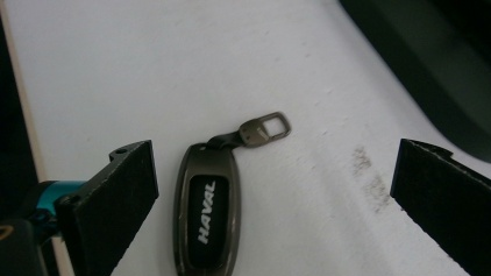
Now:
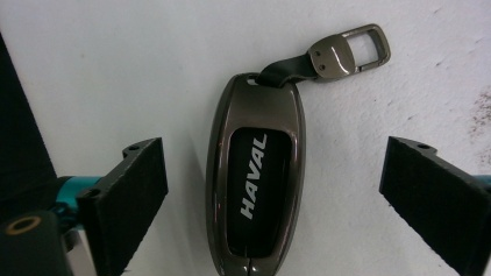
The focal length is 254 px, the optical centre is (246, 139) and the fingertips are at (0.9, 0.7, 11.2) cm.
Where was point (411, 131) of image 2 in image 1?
[315, 175]
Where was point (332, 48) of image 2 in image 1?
[254, 126]
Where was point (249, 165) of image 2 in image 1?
[203, 203]
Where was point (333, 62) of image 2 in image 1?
[255, 134]
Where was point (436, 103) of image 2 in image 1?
[328, 156]
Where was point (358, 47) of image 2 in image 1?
[271, 125]
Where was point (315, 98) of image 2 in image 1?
[247, 158]
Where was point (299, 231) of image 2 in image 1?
[245, 254]
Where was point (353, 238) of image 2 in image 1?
[286, 258]
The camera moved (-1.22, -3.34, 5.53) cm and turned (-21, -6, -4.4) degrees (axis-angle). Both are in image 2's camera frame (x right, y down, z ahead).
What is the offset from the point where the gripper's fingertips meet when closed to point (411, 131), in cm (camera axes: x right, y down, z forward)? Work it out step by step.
Match in image 1: (315, 175)
Lens distortion: small
With the camera's turn undone = (315, 175) rotated by (21, 6, 4.4) degrees = (346, 87)
Shift in x = 346 − 411 = -65 px
Pixels from centre = 346 − 246 = 100 px
Depth = (focal length × move right − pixels from centre × move ahead) / shift = (254 × (-1.22) − 100 × 5.53) / (-65) = (-309.88 − 553) / (-65) = -862.88 / (-65) = 13.3 cm
Right of the camera = (x − centre x) × depth / focal length = (411 − 246) × 13.3 / 254 = 8.6 cm
Down from the camera = (y − centre y) × depth / focal length = (131 − 139) × 13.3 / 254 = -0.4 cm
Offset = (right, down, depth) − fingertips = (8.6, -0.4, 13.3) − (0.9, 0.7, 11.2) = (7.7, -1.1, 2.1) cm
Would closing now pinch that exact spot? no
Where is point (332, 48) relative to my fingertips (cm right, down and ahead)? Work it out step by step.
Match in image 1: (254, 126)
Lens distortion: small
With the camera's turn undone = (254, 126) rotated by (21, 6, 4.4) degrees = (288, 28)
Shift in x = 288 − 332 = -44 px
Pixels from centre = 288 − 246 = 42 px
Depth = (focal length × move right − pixels from centre × move ahead) / shift = (254 × (-1.22) − 42 × 5.53) / (-44) = (-309.88 − 232.26) / (-44) = -542.14 / (-44) = 12.3 cm
Right of the camera = (x − centre x) × depth / focal length = (332 − 246) × 12.3 / 254 = 4.2 cm
Down from the camera = (y − centre y) × depth / focal length = (48 − 139) × 12.3 / 254 = -4.4 cm
Offset = (right, down, depth) − fingertips = (4.2, -4.4, 12.3) − (0.9, 0.7, 11.2) = (3.3, -5.1, 1.1) cm
Would closing now pinch that exact spot? no
